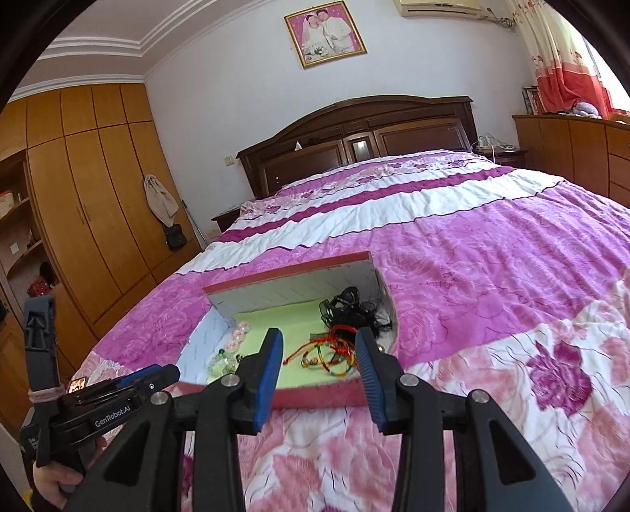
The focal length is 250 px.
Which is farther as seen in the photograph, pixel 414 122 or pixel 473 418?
pixel 414 122

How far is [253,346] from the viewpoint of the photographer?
1.086 feet

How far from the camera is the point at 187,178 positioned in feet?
7.318

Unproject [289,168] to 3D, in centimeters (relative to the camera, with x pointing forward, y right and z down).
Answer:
(192.5, -20.5, -72.2)

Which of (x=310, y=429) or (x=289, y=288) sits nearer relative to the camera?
(x=310, y=429)

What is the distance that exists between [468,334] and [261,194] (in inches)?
83.65

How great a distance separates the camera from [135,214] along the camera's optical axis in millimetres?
1747

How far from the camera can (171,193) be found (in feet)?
7.221

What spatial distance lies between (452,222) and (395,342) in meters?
0.392

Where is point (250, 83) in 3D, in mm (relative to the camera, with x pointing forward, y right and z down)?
(1735, -568, -1537)

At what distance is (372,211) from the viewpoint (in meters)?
0.730

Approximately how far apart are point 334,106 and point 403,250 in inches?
69.33

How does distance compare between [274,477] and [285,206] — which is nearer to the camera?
[274,477]

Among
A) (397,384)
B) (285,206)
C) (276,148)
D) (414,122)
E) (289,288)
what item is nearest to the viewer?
(397,384)

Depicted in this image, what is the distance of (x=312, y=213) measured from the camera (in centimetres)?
93.3

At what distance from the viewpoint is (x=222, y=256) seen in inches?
32.40

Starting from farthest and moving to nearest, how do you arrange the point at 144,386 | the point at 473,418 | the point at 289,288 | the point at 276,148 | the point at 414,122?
the point at 276,148 > the point at 414,122 > the point at 289,288 > the point at 144,386 > the point at 473,418

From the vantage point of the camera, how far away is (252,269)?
564 mm

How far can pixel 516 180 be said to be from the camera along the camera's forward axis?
609 mm

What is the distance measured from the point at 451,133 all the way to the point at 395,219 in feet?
5.012

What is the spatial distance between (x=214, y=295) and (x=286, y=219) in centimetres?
71.7

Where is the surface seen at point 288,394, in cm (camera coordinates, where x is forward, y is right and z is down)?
(19.7, -2.4, 12.6)

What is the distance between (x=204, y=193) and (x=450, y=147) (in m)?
2.281
